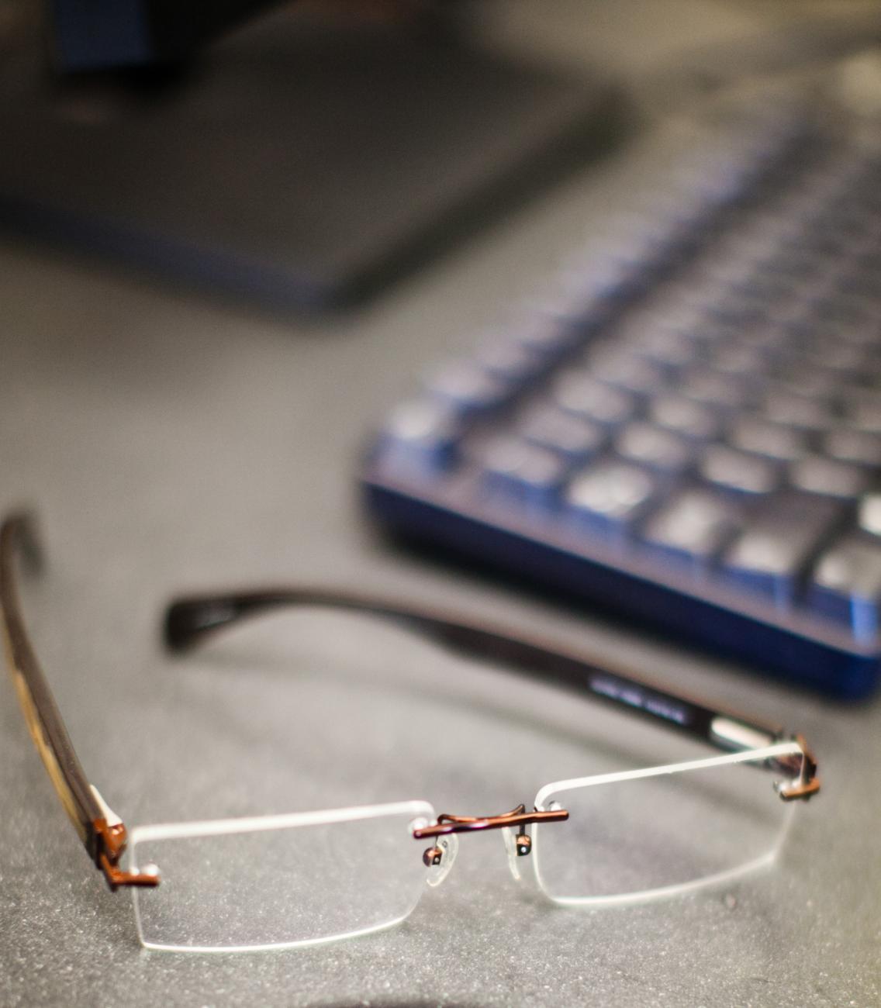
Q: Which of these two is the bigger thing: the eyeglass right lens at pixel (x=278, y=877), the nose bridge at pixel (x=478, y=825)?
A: The eyeglass right lens
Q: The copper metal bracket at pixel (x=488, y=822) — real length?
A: 26 mm
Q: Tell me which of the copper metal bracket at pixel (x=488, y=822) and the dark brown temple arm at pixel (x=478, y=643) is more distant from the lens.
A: The dark brown temple arm
